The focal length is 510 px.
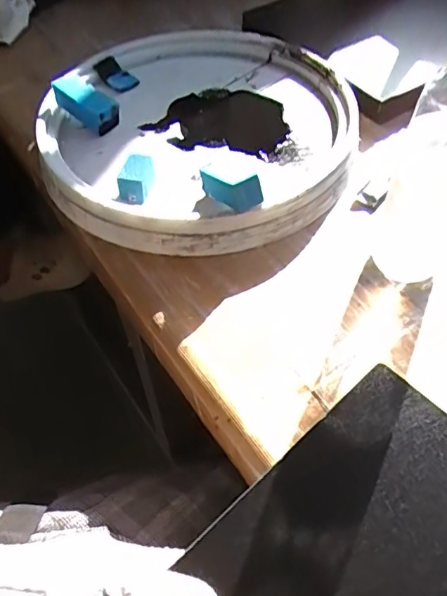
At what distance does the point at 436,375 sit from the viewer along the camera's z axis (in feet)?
1.167

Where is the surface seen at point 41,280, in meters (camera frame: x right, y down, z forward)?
(-0.377, -0.037, 1.058)

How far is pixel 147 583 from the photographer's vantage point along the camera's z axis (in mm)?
266

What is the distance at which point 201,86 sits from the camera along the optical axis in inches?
20.68

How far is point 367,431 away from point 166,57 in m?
0.451

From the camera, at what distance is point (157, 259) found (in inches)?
16.83

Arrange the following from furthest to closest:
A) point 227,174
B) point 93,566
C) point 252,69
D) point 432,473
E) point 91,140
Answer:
1. point 252,69
2. point 91,140
3. point 227,174
4. point 432,473
5. point 93,566

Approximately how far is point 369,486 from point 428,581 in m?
0.054

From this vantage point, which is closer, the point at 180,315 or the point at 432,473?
the point at 432,473

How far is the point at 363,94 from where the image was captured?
48.8 centimetres

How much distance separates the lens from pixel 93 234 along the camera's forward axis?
0.438 m

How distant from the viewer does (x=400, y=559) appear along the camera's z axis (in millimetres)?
273

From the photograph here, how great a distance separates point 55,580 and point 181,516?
13.8cm

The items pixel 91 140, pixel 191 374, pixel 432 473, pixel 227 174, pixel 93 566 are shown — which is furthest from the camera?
pixel 91 140

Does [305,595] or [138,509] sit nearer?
[305,595]

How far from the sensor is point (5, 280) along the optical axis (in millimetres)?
1071

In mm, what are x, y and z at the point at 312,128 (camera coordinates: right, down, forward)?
(83, -158, 485)

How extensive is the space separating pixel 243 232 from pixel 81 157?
179 millimetres

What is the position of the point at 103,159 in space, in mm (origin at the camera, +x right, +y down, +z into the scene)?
(-108, -125, 466)

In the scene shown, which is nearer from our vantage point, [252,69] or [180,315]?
[180,315]

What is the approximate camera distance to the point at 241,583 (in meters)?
0.277

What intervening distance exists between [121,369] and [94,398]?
96 millimetres

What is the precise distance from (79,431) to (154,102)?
822 millimetres
